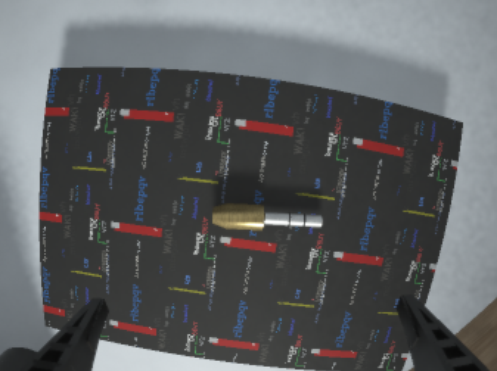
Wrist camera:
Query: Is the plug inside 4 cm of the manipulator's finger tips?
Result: no
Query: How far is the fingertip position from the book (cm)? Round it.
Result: ~9 cm
